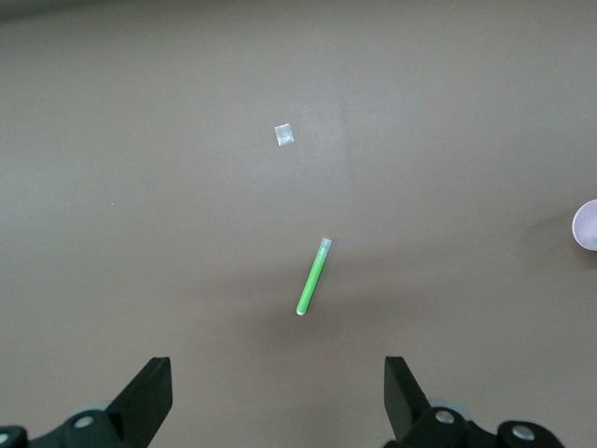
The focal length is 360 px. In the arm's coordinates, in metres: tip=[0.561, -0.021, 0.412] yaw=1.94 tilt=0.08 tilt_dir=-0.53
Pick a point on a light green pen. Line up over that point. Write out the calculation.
Light green pen: pixel (318, 265)
Spot straight below the gripper: (310, 232)
Error right in the image ≈ 0.012 m
Error up in the image ≈ -0.051 m
Image right, in the arm's axes = (cos(yaw), sin(yaw)) = (cos(1.94), sin(1.94)) = (-0.361, 0.933)
Image up, in the arm's axes = (-sin(yaw), cos(yaw)) = (-0.933, -0.361)
Move = error right × image right + error up × image up = 0.012 × (-0.361, 0.933) + (-0.051) × (-0.933, -0.361) = (0.043, 0.030) m
New position = tip + move = (0.561, -0.021) + (0.043, 0.030) = (0.604, 0.009) m
Length of the move = √(0.043² + 0.030²) = 0.052 m
Lined up before the move (within 0.02 m)? 0.052 ≥ 0.02, so no
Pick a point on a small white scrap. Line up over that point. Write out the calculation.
Small white scrap: pixel (283, 131)
Spot straight below the gripper: (310, 232)
Error right in the image ≈ -0.039 m
Error up in the image ≈ 0.155 m
Image right, in the arm's axes = (cos(yaw), sin(yaw)) = (cos(1.94), sin(1.94)) = (-0.361, 0.933)
Image up, in the arm's axes = (-sin(yaw), cos(yaw)) = (-0.933, -0.361)
Move = error right × image right + error up × image up = -0.039 × (-0.361, 0.933) + 0.155 × (-0.933, -0.361) = (-0.131, -0.092) m
New position = tip + move = (0.561, -0.021) + (-0.131, -0.092) = (0.430, -0.113) m
Length of the move = √((-0.131)² + (-0.092)²) = 0.160 m
Lined up before the move (within 0.02 m)? 0.160 ≥ 0.02, so no
